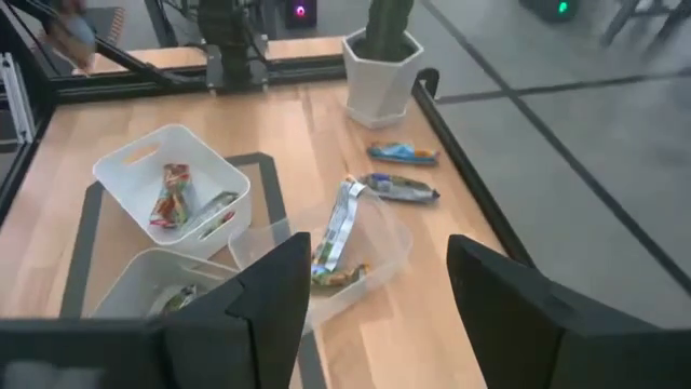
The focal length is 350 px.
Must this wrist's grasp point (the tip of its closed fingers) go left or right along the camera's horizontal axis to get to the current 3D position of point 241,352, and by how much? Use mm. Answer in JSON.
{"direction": "left", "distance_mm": 27}

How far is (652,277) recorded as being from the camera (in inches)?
58.01

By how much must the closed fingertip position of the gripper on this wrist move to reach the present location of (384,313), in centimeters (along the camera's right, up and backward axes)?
(4.2, -14.0, -34.4)

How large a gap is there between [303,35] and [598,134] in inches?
81.78

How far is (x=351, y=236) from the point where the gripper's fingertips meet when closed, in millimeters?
417

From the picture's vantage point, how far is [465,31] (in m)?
2.78

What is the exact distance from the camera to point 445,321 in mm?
451

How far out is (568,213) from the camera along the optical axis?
5.456ft

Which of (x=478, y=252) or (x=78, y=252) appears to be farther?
(x=78, y=252)

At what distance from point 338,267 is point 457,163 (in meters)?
0.30

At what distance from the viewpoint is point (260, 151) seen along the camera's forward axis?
24.73 inches

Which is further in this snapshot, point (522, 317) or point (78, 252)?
point (78, 252)

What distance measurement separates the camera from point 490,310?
79 millimetres

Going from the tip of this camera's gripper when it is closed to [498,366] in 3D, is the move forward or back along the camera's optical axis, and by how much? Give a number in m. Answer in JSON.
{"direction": "back", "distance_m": 0.033}

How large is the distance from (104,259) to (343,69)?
581mm

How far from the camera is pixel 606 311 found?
0.06 m

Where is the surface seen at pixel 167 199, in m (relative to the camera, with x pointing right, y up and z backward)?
(-0.258, -0.010, -0.509)

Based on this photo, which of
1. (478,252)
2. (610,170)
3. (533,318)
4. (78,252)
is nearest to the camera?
(533,318)

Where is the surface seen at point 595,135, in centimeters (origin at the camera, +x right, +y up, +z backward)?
(148.1, 33.4, -204.4)

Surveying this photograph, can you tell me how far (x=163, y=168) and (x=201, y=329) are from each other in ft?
1.92

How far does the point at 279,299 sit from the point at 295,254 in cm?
1.7

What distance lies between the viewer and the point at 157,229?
1.602 feet

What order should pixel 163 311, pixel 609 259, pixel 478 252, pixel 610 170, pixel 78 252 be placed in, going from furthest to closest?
pixel 610 170
pixel 609 259
pixel 78 252
pixel 163 311
pixel 478 252

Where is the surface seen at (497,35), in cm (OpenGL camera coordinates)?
(122.4, 125.9, -278.2)

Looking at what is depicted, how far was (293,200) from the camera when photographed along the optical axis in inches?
22.15

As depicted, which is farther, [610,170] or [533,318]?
[610,170]

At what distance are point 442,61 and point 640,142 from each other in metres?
1.30
